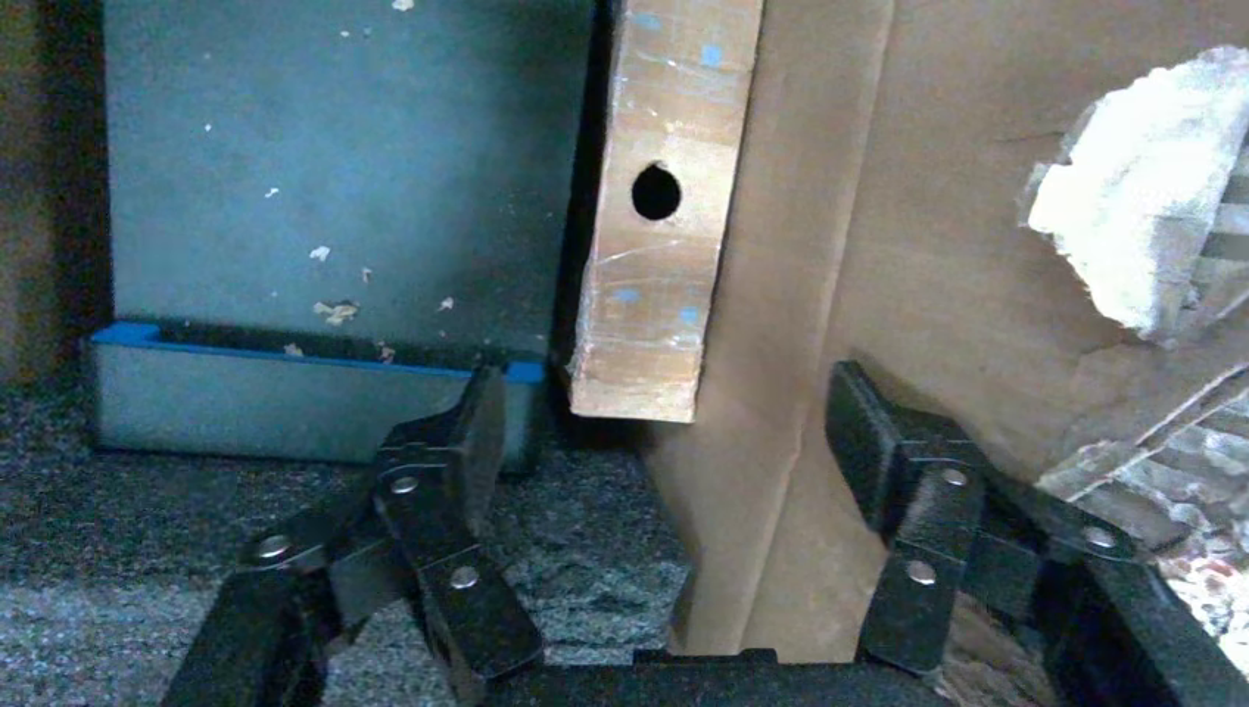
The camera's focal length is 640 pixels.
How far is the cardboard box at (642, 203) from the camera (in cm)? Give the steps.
Real size ≈ 4.2 cm
Opposite edges: (597, 197), (728, 216)
Size in the image = √((728 − 597)² + (216 − 197)²) = 132 px
Depth = focal length × real size ÷ size in the image = 640 × 4.2 ÷ 132 = 20.4 cm
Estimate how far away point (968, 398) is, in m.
0.125
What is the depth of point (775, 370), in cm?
18.2
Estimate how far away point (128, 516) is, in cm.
18.3
